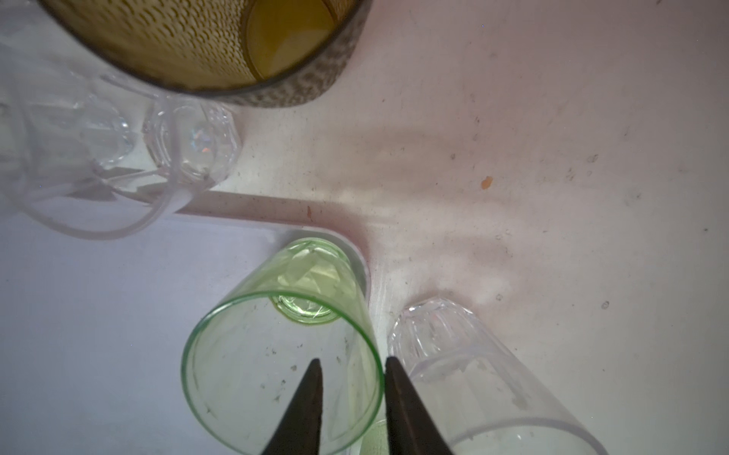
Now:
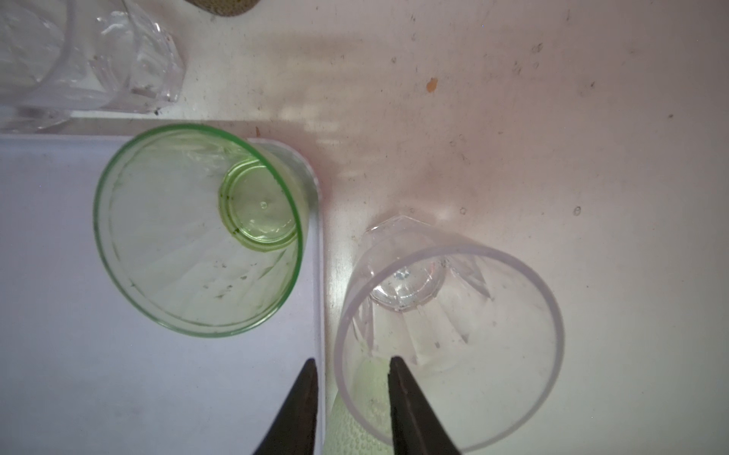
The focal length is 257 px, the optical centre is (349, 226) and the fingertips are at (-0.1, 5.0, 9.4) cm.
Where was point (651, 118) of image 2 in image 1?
[687, 230]
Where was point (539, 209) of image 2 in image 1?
[571, 301]
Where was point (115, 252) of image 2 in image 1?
[195, 382]
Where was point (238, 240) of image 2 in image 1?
[284, 315]
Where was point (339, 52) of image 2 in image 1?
[399, 144]
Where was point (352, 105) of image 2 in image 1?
[407, 194]
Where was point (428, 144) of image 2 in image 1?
[475, 235]
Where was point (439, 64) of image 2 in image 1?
[496, 164]
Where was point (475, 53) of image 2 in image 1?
[533, 158]
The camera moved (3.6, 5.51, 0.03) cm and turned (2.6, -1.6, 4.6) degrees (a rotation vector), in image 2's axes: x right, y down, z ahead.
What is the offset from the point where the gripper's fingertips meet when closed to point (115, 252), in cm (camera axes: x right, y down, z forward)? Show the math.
Match in image 1: (195, 382)
Lens distortion: small
Without the rotation = (195, 382) rotated by (-2.6, 1.6, -4.6) degrees = (214, 408)
Parallax in y = 408 - 252 = 156 px
Pixels from centre = 408 - 226 = 182 px
Depth = (focal length × move down - pixels from centre × move ahead) / parallax = (257 × 5.51 - 182 × 0.03) / 156 = (1416.07 - 5.46) / 156 = 1410.61 / 156 = 9.0 cm
Right of the camera = (x - centre x) × depth / focal length = (115 - 349) × 9.0 / 257 = -8.2 cm
Down from the camera = (y - centre y) × depth / focal length = (252 - 226) × 9.0 / 257 = 0.9 cm
Offset = (right, down, depth) - fingertips = (-8.2, 0.9, 9.0) - (-0.1, 5.0, 9.4) = (-8.1, -4.1, -0.4) cm
Would the fingertips close on that exact spot? no
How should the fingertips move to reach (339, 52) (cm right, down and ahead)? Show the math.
Match in image 1: (399, 144)
Lens distortion: small
Without the rotation = (399, 144) rotated by (-2.6, 1.6, -4.6) degrees = (400, 152)
Parallax in y = 152 - 52 = 100 px
Pixels from centre = 152 - 226 = -74 px
Depth = (focal length × move down - pixels from centre × move ahead) / parallax = (257 × 5.51 - (-74) × 0.03) / 100 = (1416.07 - (-2.22)) / 100 = 1418.29 / 100 = 14.2 cm
Right of the camera ≈ -0.5 cm
Down from the camera ≈ -9.1 cm
Offset = (right, down, depth) - fingertips = (-0.5, -9.1, 14.2) - (-0.1, 5.0, 9.4) = (-0.4, -14.1, 4.8) cm
Would the fingertips close on that exact spot? no
